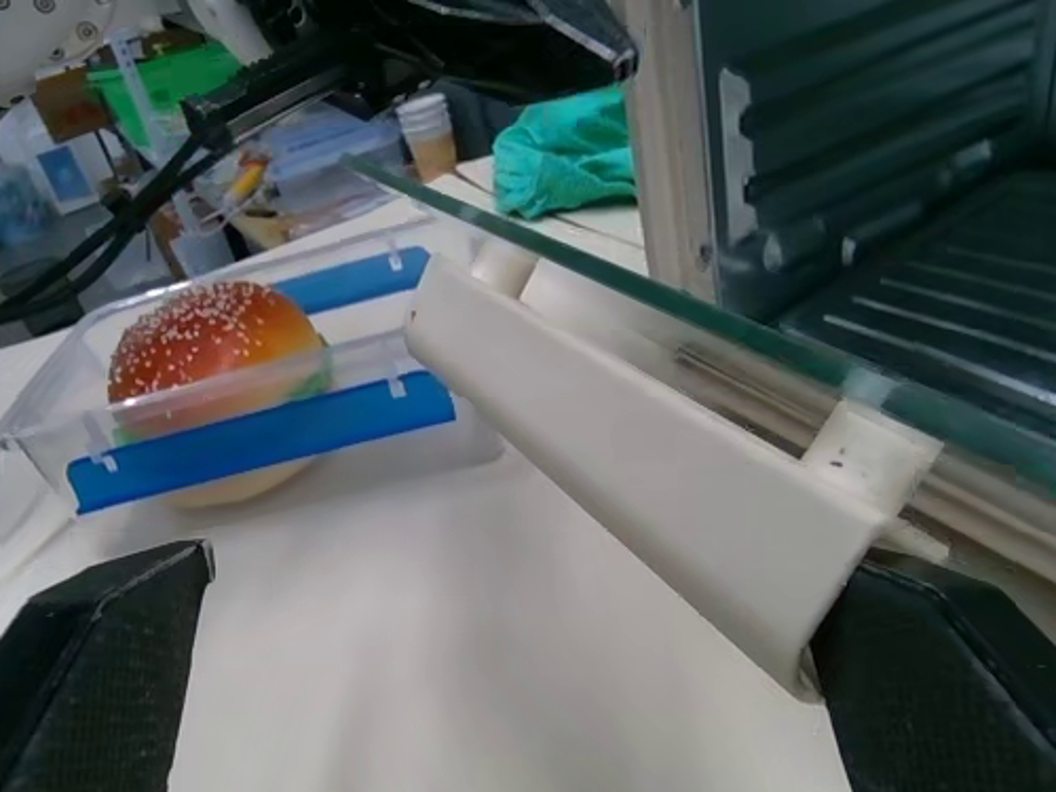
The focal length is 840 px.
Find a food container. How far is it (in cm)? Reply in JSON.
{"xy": [355, 281], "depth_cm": 42.6}
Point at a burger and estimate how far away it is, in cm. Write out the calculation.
Pixel: (224, 328)
Opposite edges: (108, 382), (312, 325)
Apparent size = sqrt((312 - 108)^2 + (382 - 325)^2) = 212 px
True size ≈ 8.5 cm
Distance = focal length * true size / apparent size = 840 * 8.5 / 212 = 33.7 cm
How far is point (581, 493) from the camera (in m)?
0.122
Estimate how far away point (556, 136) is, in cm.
59.4
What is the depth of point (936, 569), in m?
0.079
